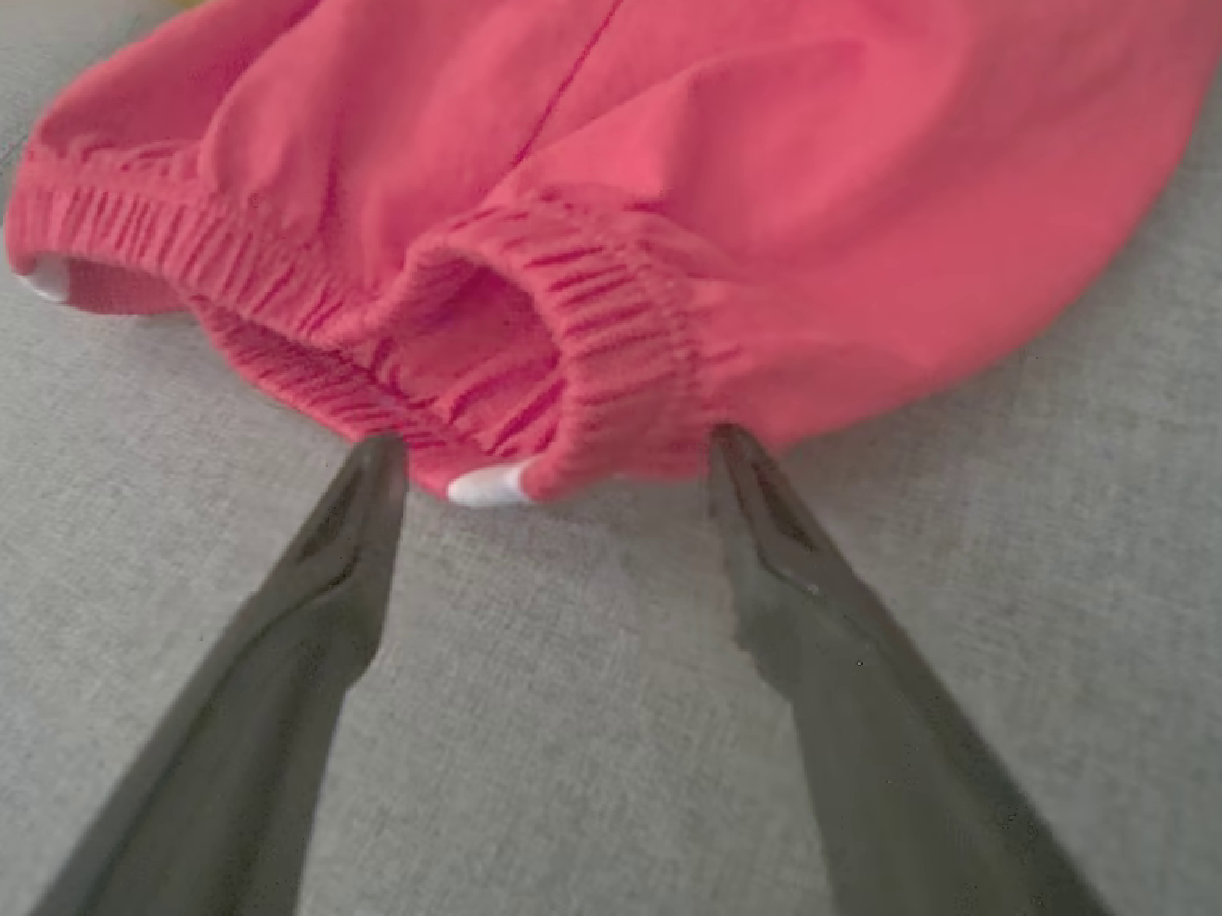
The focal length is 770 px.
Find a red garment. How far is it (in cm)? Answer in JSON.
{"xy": [667, 138], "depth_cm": 12.7}
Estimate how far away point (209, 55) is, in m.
0.151
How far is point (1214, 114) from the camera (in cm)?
14.7
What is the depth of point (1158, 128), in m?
0.130
